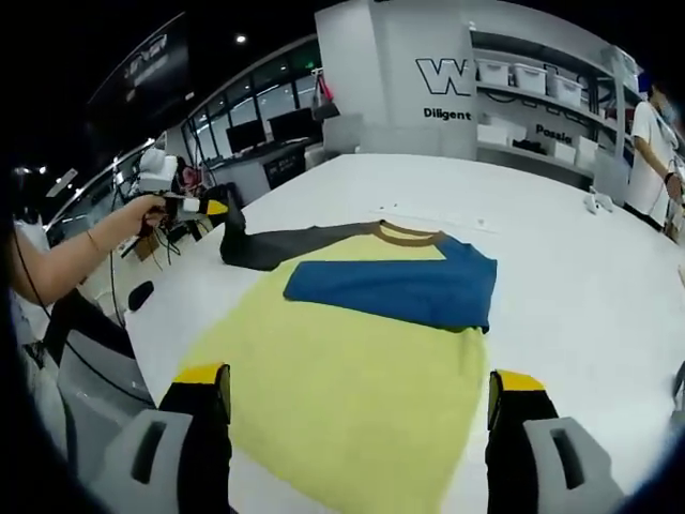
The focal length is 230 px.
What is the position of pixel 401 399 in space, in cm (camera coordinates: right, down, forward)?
(4.7, 13.1, 19.4)

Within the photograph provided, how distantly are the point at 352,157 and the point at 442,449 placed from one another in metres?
1.122

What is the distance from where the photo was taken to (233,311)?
1.044 ft

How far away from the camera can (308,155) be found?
2081 mm

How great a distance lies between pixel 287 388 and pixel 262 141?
323.2cm

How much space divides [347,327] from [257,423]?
161mm

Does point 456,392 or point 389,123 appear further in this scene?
point 389,123

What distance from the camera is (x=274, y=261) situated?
406mm

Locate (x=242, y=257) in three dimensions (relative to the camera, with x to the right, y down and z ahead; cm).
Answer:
(-24.0, -2.3, 43.9)

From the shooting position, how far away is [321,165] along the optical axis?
0.973m

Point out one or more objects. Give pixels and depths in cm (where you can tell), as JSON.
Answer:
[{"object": "yellow T-shirt", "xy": [353, 375], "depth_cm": 22.4}, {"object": "white table", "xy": [578, 289]}]

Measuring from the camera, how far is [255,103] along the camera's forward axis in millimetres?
3138

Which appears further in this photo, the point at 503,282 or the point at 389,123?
the point at 389,123

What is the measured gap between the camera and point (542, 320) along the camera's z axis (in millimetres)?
223

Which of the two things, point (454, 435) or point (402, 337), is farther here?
point (402, 337)

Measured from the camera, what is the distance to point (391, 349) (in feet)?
0.793

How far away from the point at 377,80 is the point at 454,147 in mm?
1134

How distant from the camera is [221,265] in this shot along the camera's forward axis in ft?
1.434
